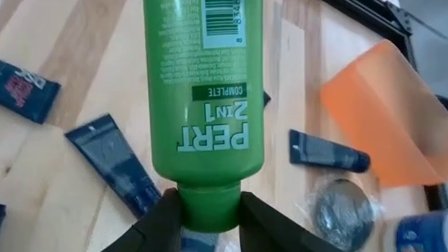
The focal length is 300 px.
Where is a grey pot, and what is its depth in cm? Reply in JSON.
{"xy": [343, 216], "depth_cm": 34.3}
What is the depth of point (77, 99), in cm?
27.8
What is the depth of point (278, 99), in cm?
38.8
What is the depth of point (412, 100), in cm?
44.0
